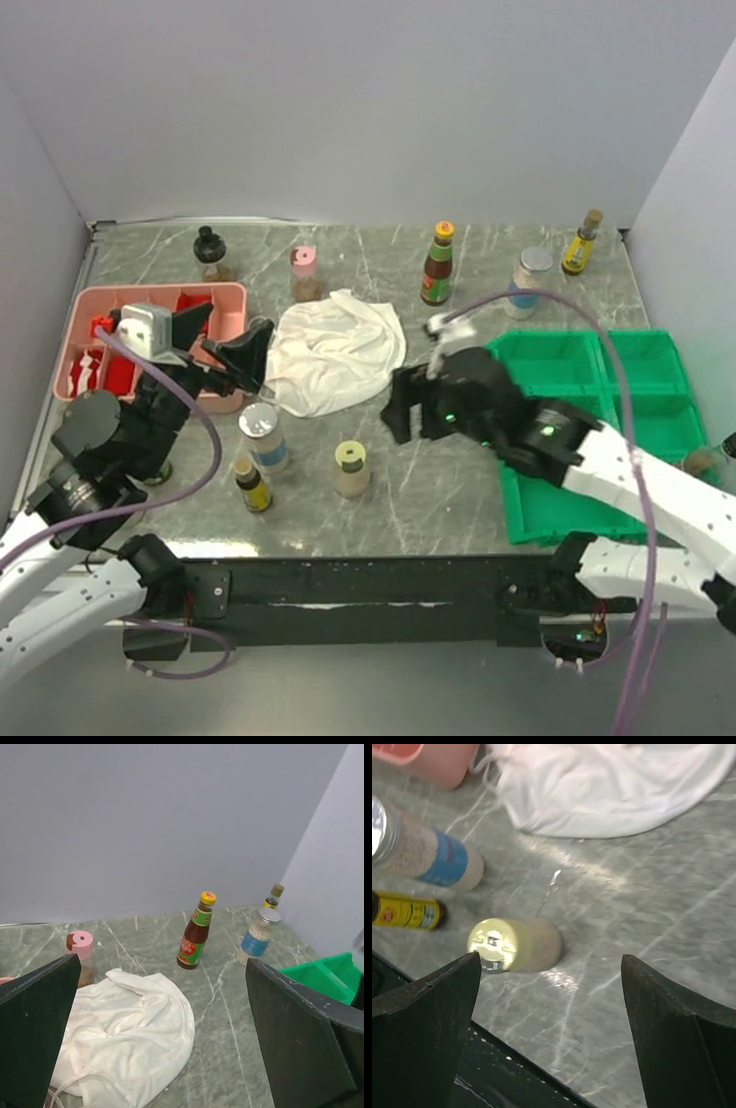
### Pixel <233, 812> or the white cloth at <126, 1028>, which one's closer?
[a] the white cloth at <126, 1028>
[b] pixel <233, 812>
[a]

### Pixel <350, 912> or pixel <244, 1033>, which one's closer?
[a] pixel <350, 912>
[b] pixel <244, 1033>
[b]

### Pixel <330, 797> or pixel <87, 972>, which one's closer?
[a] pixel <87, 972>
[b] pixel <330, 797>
[a]

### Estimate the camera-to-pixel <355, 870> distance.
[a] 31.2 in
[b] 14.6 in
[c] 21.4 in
[a]

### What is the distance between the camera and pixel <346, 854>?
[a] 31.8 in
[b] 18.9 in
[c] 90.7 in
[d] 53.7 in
[a]

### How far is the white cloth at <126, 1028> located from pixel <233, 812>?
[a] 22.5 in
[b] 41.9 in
[a]

